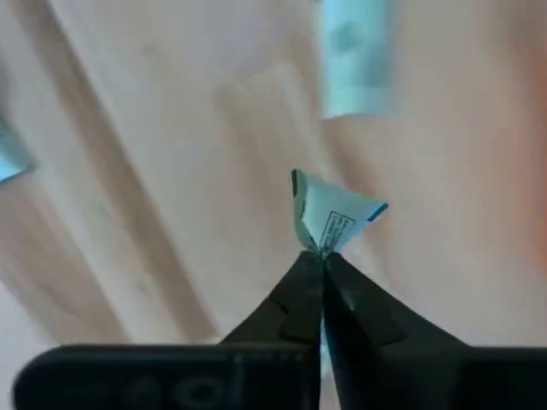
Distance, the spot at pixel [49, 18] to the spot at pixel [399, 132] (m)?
0.167 meters
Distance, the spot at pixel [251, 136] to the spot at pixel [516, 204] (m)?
0.138 meters
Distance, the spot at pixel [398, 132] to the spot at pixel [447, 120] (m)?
0.025 meters
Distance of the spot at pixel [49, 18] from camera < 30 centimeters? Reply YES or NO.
YES.
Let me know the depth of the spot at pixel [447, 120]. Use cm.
That's 17.4 centimeters.
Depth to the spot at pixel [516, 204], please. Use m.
Around 0.182 meters.
